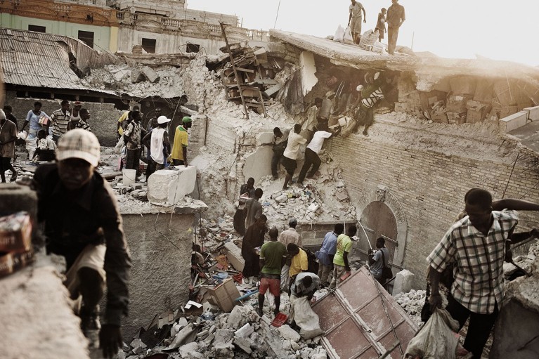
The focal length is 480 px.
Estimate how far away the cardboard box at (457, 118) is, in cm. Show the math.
Edge pixels: (446, 114), (466, 116)
Physical span ≈ 40.2 cm
Span in pixels = √((466 − 446)² + (116 − 114)²) = 20 px
Depth = focal length × physical span / span in pixels = 480 × 40.2 / 20 = 964.8 cm
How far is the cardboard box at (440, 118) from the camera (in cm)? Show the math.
Edge pixels: (431, 118), (447, 117)
Physical span ≈ 33.7 cm
Span in pixels = √((447 − 431)² + (118 − 117)²) = 16 px
Depth = focal length × physical span / span in pixels = 480 × 33.7 / 16 = 1011.0 cm
